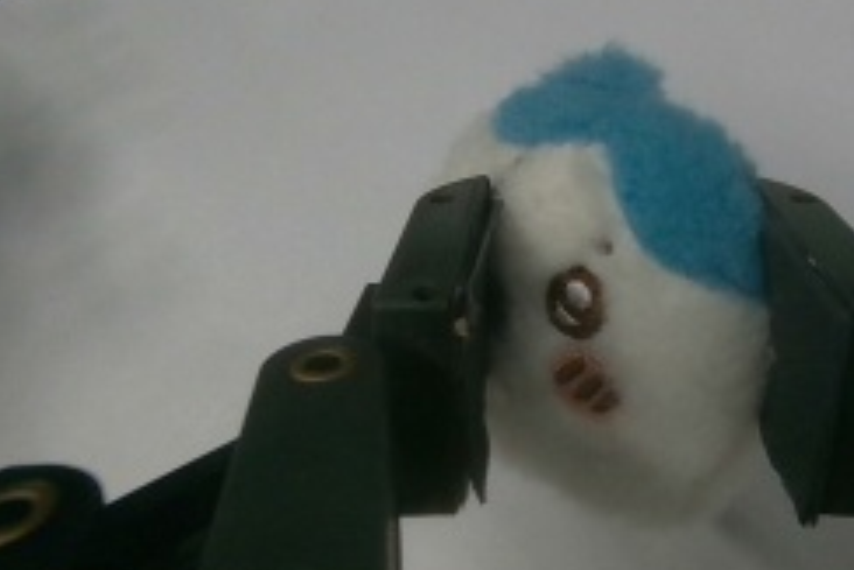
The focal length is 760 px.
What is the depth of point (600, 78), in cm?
10.9
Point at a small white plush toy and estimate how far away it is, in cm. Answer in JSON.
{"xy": [628, 337], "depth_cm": 9.2}
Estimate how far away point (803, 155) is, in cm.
18.6
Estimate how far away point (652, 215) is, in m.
0.09
